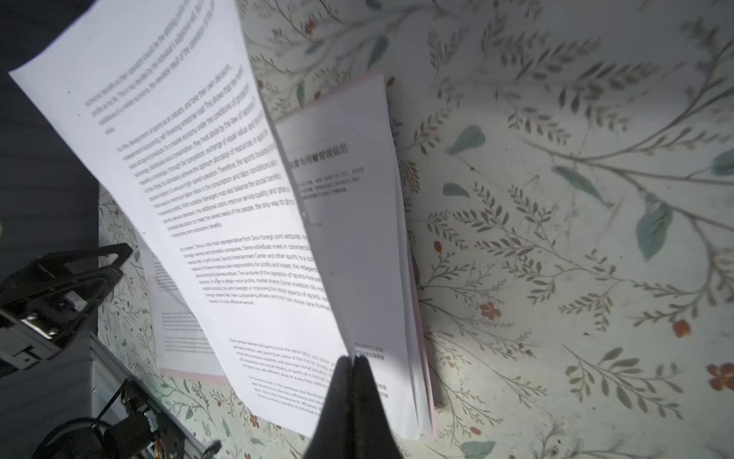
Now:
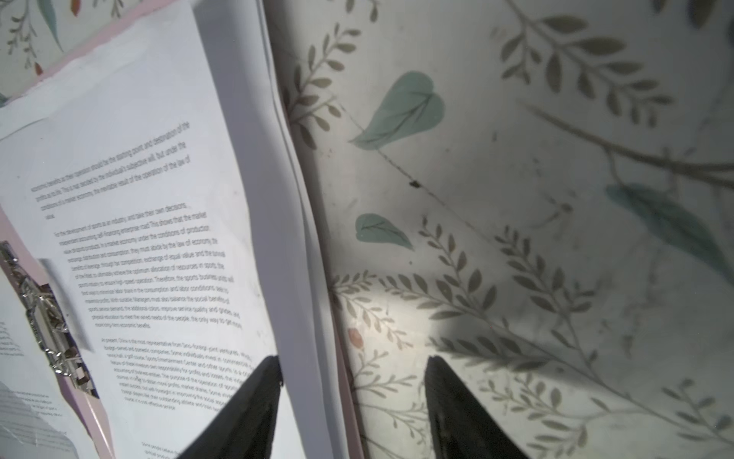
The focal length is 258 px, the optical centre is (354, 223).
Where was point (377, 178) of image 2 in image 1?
[455, 166]
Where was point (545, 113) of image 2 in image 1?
[525, 140]
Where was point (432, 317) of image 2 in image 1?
[478, 230]
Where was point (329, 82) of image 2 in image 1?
[436, 128]
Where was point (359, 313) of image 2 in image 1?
[440, 232]
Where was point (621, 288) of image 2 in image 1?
[561, 209]
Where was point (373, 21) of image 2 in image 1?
[457, 106]
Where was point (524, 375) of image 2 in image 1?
[523, 256]
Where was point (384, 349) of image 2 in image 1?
[453, 251]
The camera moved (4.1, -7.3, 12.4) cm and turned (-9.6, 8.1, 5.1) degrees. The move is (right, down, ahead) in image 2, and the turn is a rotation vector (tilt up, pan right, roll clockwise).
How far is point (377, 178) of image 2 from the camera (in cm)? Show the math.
Same point in image 1: (455, 166)
Lens distortion: small
Corrected for the turn = (455, 166) rotated by (9.6, -8.1, -5.1) degrees = (412, 115)
Disparity in y = 115 − 178 = -63 px
Pixels from centre = 115 − 223 = -108 px
Depth = (focal length × move down − pixels from centre × move ahead) ÷ disparity = (258 × (-7.3) − (-108) × 12.4) ÷ (-63) = (-1883.4 − (-1339.2)) ÷ (-63) = -544.2 ÷ (-63) = 8.6 cm
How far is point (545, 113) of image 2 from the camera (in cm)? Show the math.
Same point in image 1: (525, 140)
Lens distortion: small
Corrected for the turn = (525, 140) rotated by (9.6, -8.1, -5.1) degrees = (477, 84)
Disparity in x = 477 − 545 = -68 px
Pixels from centre = 477 − 354 = 123 px
Depth = (focal length × move right − pixels from centre × move ahead) ÷ disparity = (258 × 4.1 − 123 × 12.4) ÷ (-68) = (1057.8 − 1525.2) ÷ (-68) = -467.4 ÷ (-68) = 6.9 cm
